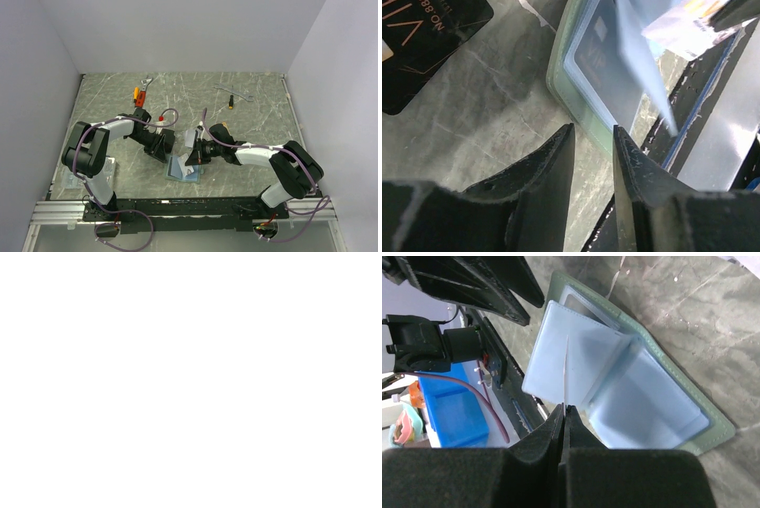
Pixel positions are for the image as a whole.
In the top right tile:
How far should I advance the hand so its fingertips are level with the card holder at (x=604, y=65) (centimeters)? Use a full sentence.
The remaining forward travel before the fingers are even with the card holder at (x=604, y=65) is 5.8 cm.

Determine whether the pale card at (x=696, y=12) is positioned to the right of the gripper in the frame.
Yes

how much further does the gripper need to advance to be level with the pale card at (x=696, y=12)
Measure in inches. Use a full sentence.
The fingertips would draw even with the pale card at (x=696, y=12) after a forward move of 2.1 in.

